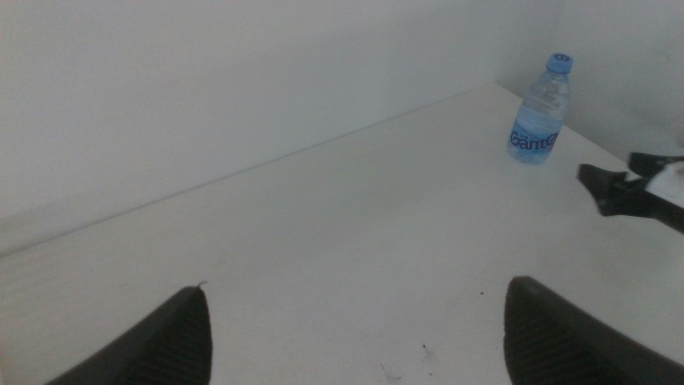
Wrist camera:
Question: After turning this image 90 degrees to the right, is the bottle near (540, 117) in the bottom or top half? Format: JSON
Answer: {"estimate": "bottom"}

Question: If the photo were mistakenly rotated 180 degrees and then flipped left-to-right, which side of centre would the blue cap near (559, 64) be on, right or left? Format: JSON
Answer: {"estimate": "right"}

